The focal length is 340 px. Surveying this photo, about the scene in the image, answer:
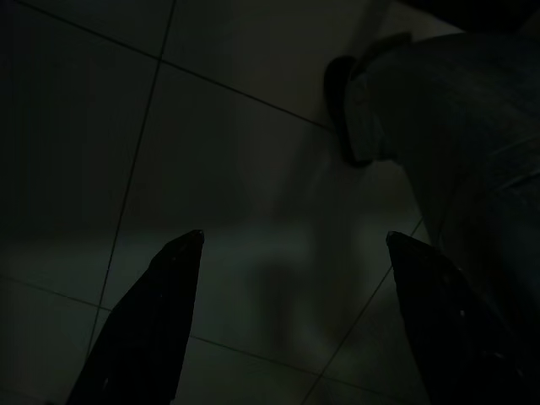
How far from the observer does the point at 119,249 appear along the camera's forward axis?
648mm

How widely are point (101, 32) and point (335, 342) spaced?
0.747 metres

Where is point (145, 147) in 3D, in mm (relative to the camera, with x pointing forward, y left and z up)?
(570, 211, 94)

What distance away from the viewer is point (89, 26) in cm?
50.8

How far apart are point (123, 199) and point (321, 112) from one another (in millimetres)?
380

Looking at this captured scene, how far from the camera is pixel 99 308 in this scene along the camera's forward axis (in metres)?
0.717

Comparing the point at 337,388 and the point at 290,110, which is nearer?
the point at 290,110

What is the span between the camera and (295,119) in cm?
56.5

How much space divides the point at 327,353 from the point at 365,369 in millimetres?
103

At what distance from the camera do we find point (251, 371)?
795 millimetres

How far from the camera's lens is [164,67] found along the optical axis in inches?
20.88

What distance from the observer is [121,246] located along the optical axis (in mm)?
645

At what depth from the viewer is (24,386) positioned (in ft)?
2.795

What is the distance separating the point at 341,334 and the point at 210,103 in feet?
1.844

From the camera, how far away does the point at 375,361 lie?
78.1 cm

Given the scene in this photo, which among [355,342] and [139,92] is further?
[355,342]

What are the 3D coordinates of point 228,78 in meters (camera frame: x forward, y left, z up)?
(0.541, 0.068, 0.199)

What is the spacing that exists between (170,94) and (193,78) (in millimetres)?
46

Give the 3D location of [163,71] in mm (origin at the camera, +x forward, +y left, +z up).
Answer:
(532, 170, 208)

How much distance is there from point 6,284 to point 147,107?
0.539 meters

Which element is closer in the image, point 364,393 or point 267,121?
point 267,121
